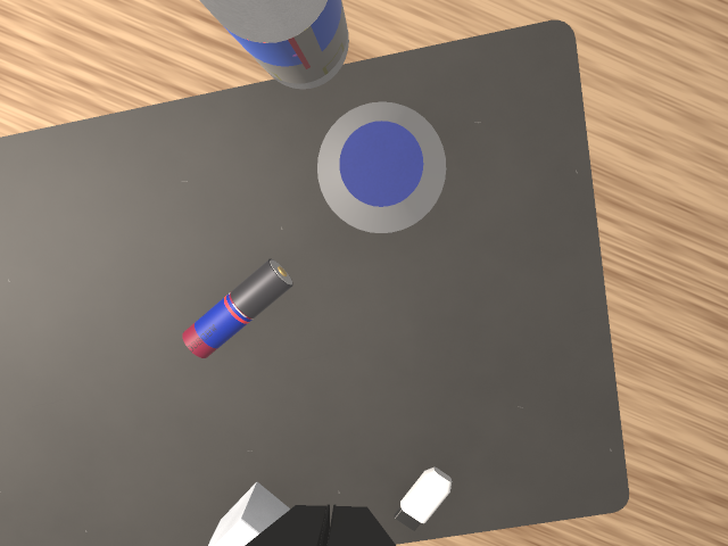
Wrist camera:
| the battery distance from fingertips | 7 in |
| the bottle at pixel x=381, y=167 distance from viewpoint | 7 in |
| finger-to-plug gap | 9 in |
